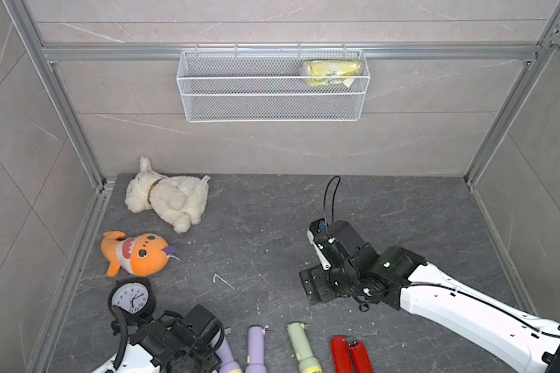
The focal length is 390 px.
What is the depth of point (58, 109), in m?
1.033
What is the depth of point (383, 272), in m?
0.559
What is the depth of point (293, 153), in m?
1.204
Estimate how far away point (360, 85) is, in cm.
90.9
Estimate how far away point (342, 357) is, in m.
0.859
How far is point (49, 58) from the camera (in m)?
0.938
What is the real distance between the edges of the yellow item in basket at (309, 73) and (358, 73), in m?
0.109
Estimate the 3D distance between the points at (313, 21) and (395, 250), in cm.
58.5
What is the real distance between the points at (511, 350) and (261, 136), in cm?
84.4
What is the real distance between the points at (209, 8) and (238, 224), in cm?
55.0
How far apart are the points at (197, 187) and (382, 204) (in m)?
0.543
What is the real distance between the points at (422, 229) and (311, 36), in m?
0.603
